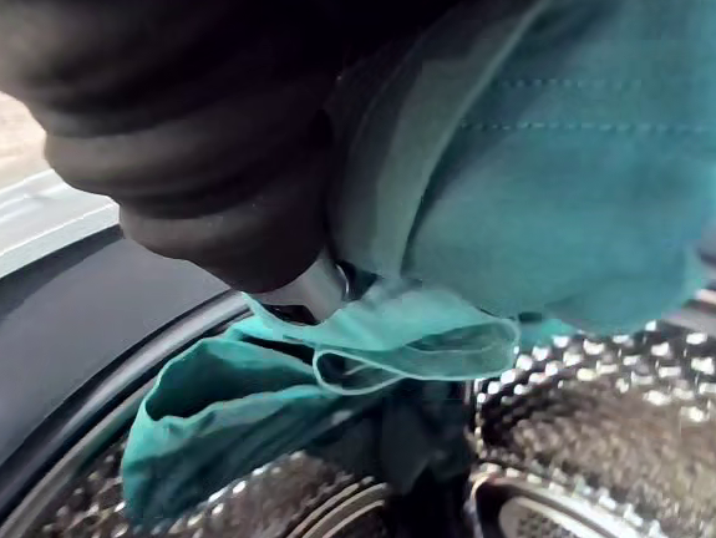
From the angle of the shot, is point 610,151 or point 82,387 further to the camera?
point 82,387

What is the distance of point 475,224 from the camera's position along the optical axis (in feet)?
0.292

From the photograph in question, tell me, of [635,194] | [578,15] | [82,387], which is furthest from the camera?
[82,387]

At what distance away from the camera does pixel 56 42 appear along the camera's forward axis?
4.3cm

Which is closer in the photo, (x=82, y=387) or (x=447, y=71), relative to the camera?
(x=447, y=71)

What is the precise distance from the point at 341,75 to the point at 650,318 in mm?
93

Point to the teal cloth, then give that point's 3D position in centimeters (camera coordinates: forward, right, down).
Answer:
[542, 147], at (7.7, 3.6, -2.4)

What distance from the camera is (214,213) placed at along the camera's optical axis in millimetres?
71

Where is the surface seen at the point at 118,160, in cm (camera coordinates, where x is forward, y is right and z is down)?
(5.9, -3.9, -1.8)

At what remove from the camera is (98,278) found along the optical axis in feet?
0.479

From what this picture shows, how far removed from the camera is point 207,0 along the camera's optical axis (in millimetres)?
43

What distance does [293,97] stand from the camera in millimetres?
64

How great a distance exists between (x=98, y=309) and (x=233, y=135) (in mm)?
127

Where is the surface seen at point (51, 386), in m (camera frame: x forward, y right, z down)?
(0.135, -0.118, 0.045)

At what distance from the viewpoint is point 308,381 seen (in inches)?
5.50

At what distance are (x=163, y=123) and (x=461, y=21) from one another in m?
0.050

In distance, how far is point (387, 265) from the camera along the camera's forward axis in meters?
0.089
